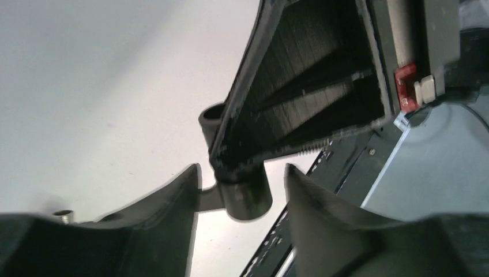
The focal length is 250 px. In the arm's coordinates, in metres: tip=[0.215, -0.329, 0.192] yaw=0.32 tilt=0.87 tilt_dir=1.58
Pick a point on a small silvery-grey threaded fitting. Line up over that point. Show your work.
Small silvery-grey threaded fitting: at (65, 214)
Spot straight below the gripper: (243, 168)
Error right in the picture ≈ -0.140 m
Error up in the picture ≈ -0.065 m
Picture right, in the arm's axes = (cos(yaw), sin(yaw)) = (cos(0.32), sin(0.32)) = (0.949, 0.315)
Picture up, in the arm's axes = (-sin(yaw), cos(yaw)) = (-0.315, 0.949)
Move = error right × picture right + error up × picture up = -0.140 × (0.949, 0.315) + (-0.065) × (-0.315, 0.949) = (-0.112, -0.106) m
Goal = tip + move = (0.215, -0.329) + (-0.112, -0.106) = (0.103, -0.435) m
Length of the move = √((-0.112)² + (-0.106)²) = 0.154 m
Lined up to begin with (within 0.02 m)? 0.154 ≥ 0.02, so no
